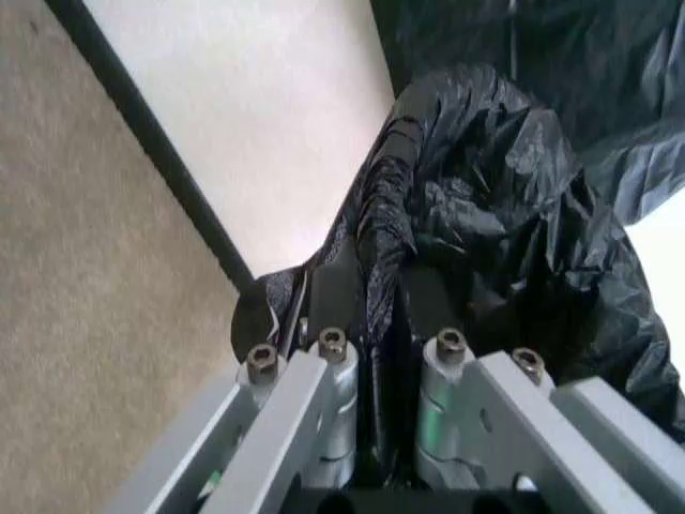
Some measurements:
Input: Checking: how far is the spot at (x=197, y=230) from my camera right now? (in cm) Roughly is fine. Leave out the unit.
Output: 63
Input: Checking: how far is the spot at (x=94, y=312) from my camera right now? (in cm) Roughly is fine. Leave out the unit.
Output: 47
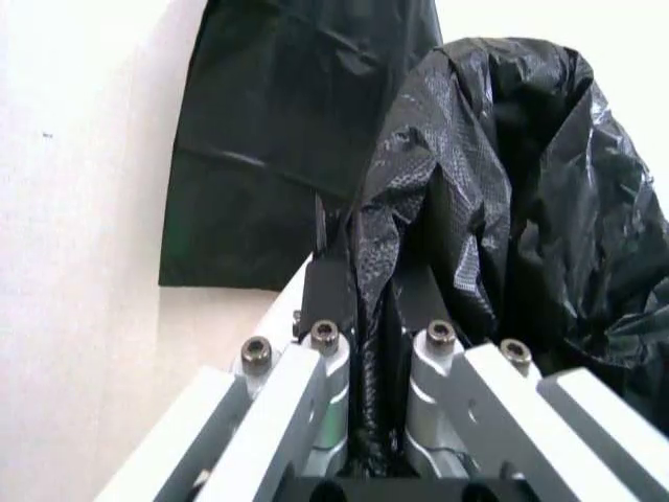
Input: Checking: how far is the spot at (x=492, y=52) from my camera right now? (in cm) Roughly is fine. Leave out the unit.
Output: 14
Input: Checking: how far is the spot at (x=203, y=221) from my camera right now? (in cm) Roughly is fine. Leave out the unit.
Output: 35
